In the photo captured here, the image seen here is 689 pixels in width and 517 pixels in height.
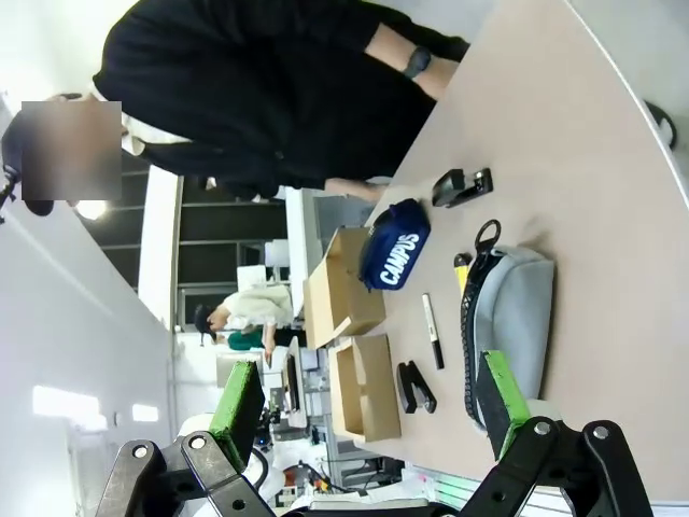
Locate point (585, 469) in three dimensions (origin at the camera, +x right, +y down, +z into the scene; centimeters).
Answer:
(6.3, 5.3, 7.9)

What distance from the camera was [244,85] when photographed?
2.141 ft

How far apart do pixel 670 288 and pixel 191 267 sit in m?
6.603

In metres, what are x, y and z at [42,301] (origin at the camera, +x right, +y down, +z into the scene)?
(-1.964, 0.229, 2.016)

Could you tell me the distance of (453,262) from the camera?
0.570m

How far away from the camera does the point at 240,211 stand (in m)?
6.658

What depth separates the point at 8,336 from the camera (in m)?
1.552

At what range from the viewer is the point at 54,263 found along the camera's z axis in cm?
222.6

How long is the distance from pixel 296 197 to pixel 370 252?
1.697 metres

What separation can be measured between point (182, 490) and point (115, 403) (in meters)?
3.889

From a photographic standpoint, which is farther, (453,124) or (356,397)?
(356,397)

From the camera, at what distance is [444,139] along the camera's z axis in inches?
23.51

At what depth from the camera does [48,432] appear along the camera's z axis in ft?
5.876

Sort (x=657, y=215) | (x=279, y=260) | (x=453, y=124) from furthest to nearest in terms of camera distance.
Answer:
(x=279, y=260) → (x=453, y=124) → (x=657, y=215)

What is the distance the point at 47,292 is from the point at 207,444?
2.794 metres

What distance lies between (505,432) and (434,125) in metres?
0.608

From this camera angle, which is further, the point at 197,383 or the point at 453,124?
the point at 197,383

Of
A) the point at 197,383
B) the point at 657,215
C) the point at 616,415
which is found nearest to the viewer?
the point at 657,215

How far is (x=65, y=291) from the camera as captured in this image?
2372 mm

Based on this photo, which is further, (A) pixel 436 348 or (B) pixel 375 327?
(B) pixel 375 327

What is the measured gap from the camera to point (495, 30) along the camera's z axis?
43.0 centimetres

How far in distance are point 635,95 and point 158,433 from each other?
533.8 cm

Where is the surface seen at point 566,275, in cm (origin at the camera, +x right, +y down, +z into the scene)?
(22.9, 1.0, 36.2)
